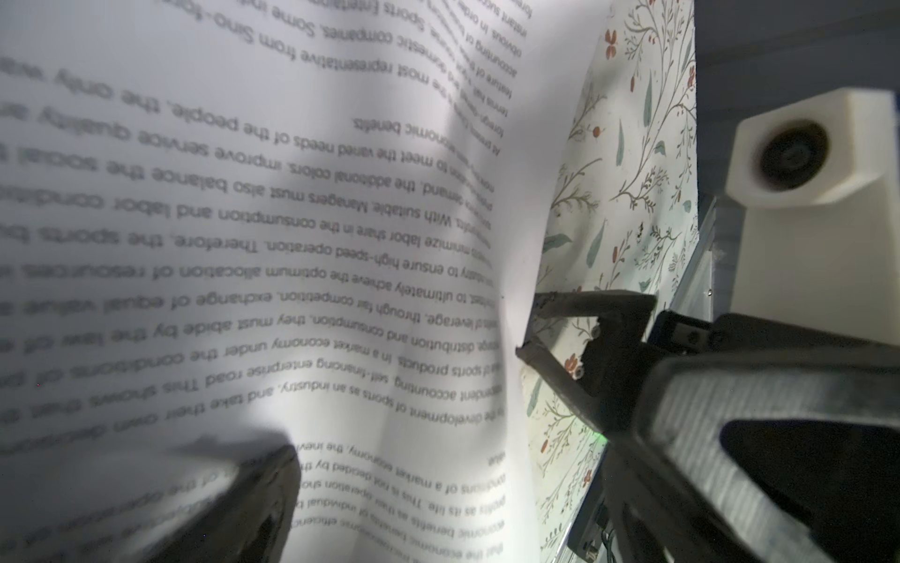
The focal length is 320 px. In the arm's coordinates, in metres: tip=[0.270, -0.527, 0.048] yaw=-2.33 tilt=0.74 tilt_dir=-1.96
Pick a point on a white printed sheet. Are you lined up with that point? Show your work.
White printed sheet: at (292, 220)
Spot straight below the gripper: (392, 414)
Error right in the image ≈ -0.029 m
Error up in the image ≈ 0.067 m
Image right, in the arm's axes = (cos(yaw), sin(yaw)) = (cos(-2.33), sin(-2.33)) = (-0.688, -0.725)
Image up, in the arm's axes = (-sin(yaw), cos(yaw)) = (0.725, -0.688)
Move = error right * image right + error up * image up = -0.029 * (-0.688, -0.725) + 0.067 * (0.725, -0.688) = (0.069, -0.025) m
Goal = tip + move = (0.270, -0.527) + (0.069, -0.025) = (0.339, -0.552) m
Length of the move = sqrt(0.069^2 + (-0.025)^2) = 0.073 m
Lined up (within 0.02 m)? 0.073 >= 0.02, so no
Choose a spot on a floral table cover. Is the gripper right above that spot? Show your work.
Floral table cover: at (633, 195)
Spot straight below the gripper: (392, 414)
Error right in the image ≈ 0.201 m
Error up in the image ≈ 0.077 m
Image right, in the arm's axes = (cos(yaw), sin(yaw)) = (cos(-2.33), sin(-2.33)) = (-0.688, -0.725)
Image up, in the arm's axes = (-sin(yaw), cos(yaw)) = (0.725, -0.688)
Move = error right * image right + error up * image up = 0.201 * (-0.688, -0.725) + 0.077 * (0.725, -0.688) = (-0.082, -0.199) m
Goal = tip + move = (0.270, -0.527) + (-0.082, -0.199) = (0.188, -0.726) m
Length of the move = sqrt((-0.082)^2 + (-0.199)^2) = 0.215 m
Lined up (within 0.02 m)? 0.215 >= 0.02, so no
